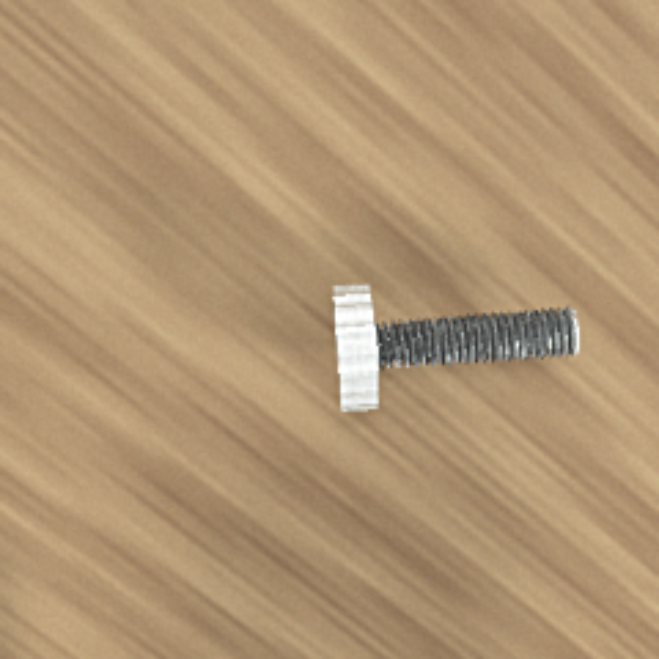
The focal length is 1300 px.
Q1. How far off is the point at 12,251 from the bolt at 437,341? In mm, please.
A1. About 50 millimetres, straight-line.

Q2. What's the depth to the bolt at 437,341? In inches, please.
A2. Approximately 5.7 inches.

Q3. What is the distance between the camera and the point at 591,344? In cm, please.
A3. Around 15.6 centimetres.

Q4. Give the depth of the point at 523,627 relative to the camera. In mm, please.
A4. It's roughly 166 millimetres from the lens.

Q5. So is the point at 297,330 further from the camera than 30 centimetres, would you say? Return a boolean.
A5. false

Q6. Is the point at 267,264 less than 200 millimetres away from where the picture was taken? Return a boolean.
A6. true

